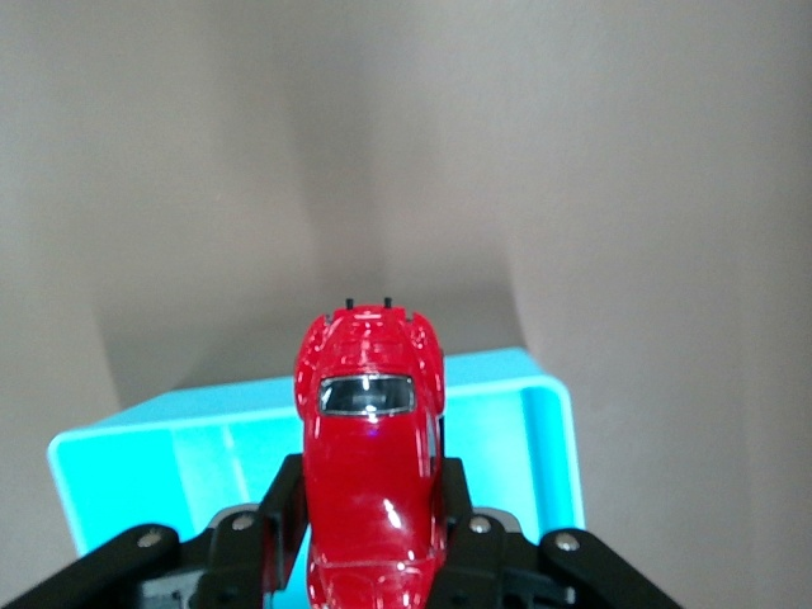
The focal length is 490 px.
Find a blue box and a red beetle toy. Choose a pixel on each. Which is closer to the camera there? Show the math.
Blue box: pixel (190, 453), depth ≈ 37.0 cm
Red beetle toy: pixel (371, 390), depth ≈ 13.3 cm
Compare the depths: 13.3 < 37.0
Closer to the camera: red beetle toy
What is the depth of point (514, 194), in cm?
33.7
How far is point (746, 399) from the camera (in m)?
0.341
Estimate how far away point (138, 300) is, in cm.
38.8
